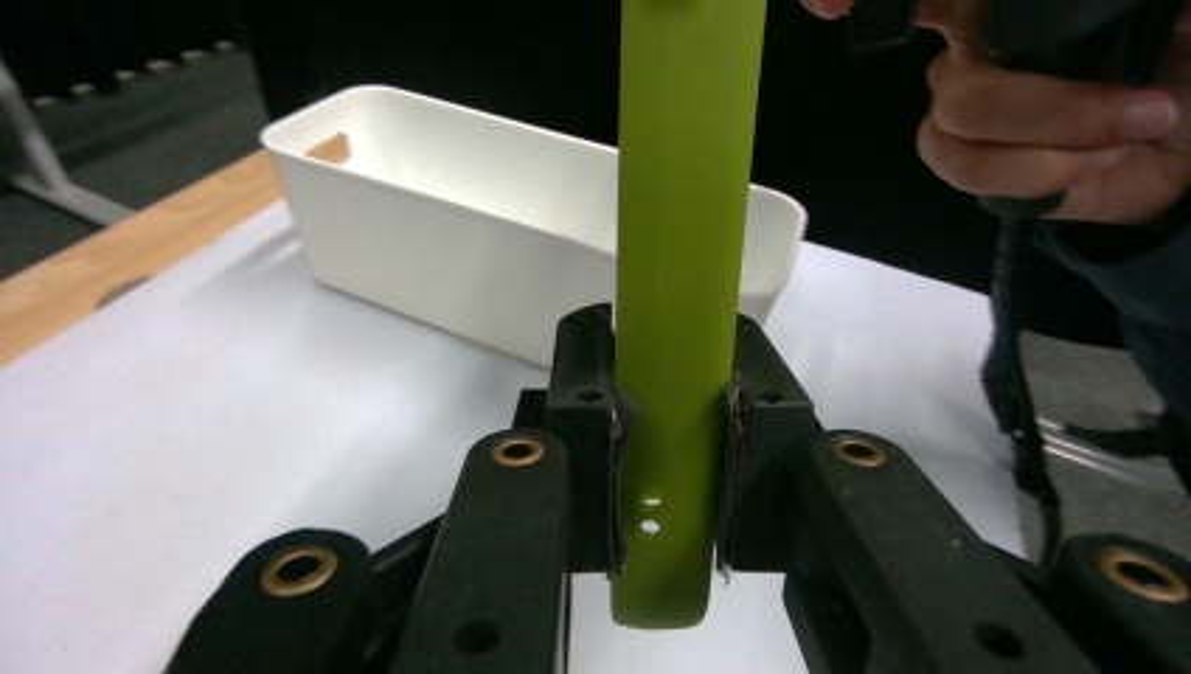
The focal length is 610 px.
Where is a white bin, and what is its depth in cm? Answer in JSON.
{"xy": [431, 256], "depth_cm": 31.4}
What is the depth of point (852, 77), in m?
0.712
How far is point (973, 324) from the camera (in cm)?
41.6
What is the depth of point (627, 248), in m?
0.081
